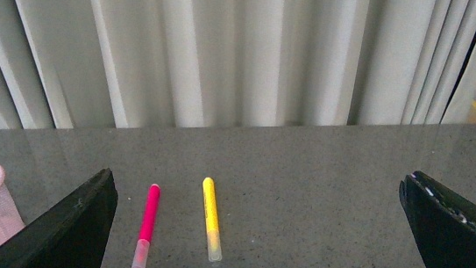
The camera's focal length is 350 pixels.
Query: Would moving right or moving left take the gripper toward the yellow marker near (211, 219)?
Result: left
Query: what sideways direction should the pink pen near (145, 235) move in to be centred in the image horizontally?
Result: right
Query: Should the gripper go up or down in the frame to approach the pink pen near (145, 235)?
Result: down
